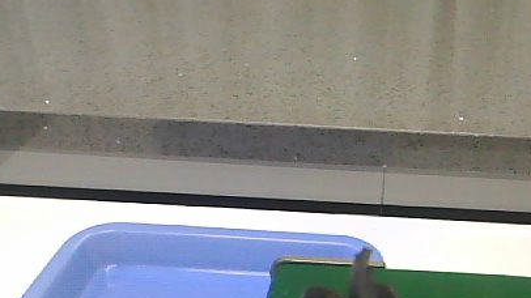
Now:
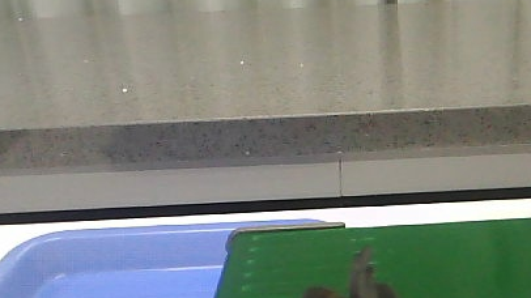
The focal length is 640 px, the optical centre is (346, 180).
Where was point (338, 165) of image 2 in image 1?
[382, 175]
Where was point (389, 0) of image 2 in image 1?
out of view
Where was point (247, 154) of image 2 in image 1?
[295, 159]
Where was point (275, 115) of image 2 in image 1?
[325, 125]
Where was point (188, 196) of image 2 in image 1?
[235, 190]
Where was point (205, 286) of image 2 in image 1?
[246, 295]
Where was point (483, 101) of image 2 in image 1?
out of view
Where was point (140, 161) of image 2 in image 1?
[191, 154]
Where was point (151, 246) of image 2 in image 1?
[197, 248]
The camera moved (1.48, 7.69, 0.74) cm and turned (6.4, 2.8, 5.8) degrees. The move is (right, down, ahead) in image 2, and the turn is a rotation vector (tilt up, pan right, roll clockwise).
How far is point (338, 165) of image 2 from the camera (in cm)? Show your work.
In image 1: (382, 175)
Lens distortion: small
Corrected for the turn = (382, 175) rotated by (-6.4, -2.8, -5.8) degrees = (354, 245)
Shift in y = 245 - 165 = 80 px
Pixels from centre = 245 - 180 = 65 px
Depth = (focal length * move down - pixels from centre * move ahead) / shift = (640 * 7.69 - 65 * 0.74) / 80 = (4921.6 - 48.1) / 80 = 4873.5 / 80 = 60.9 cm
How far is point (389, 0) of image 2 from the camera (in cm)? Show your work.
In image 1: out of view, so can't triangulate
Depth by eye ≈ 109.4 cm
